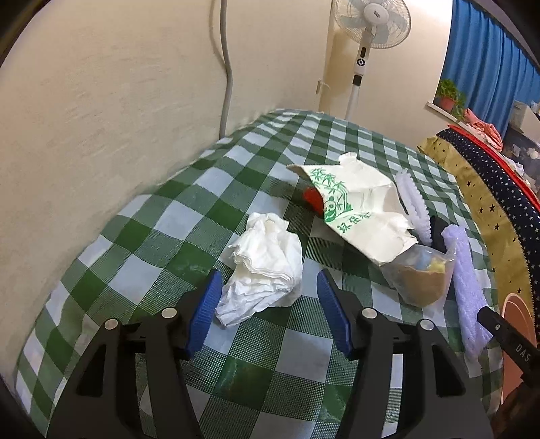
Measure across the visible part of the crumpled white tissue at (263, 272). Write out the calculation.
Real span: about 4.2 cm
Edge pixels: (235, 267), (301, 279)
Span in pixels = sqrt((301 - 235)^2 + (279 - 267)^2) = 67 px
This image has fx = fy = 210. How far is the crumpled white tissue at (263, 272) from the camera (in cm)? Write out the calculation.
Depth = focal length * real span / span in pixels = 210 * 4.2 / 67 = 13.2 cm
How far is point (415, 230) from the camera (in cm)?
15.8
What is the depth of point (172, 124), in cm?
19.8
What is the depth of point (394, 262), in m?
0.138
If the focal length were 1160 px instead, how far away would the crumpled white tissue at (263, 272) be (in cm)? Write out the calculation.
Depth = focal length * real span / span in pixels = 1160 * 4.2 / 67 = 72.7 cm
